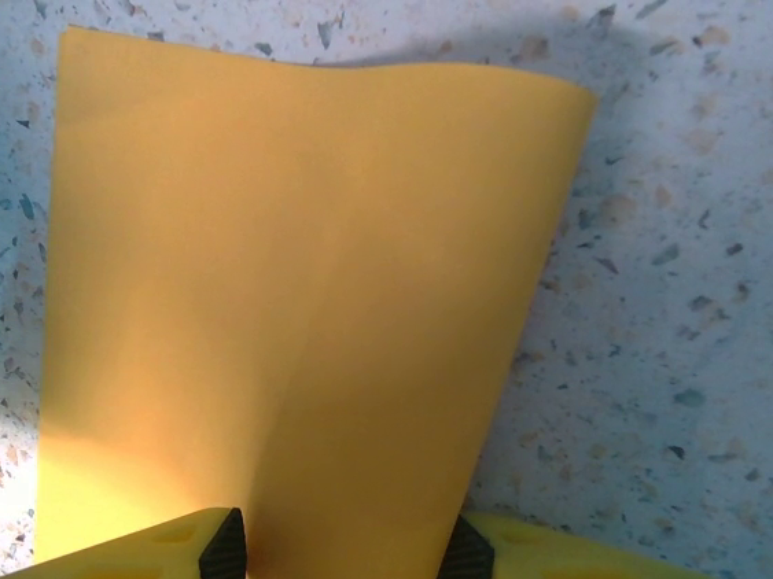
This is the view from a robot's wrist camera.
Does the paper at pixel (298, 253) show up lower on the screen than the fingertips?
No.
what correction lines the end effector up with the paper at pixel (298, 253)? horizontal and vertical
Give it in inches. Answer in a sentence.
To center the paper on the tool axis, the gripper moves 0.3 inches left and 1.8 inches up.
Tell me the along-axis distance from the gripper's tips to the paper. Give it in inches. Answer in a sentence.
Ignoring sideways offset, the paper is ahead of the fingertips along the tool axis by 0.6 inches.
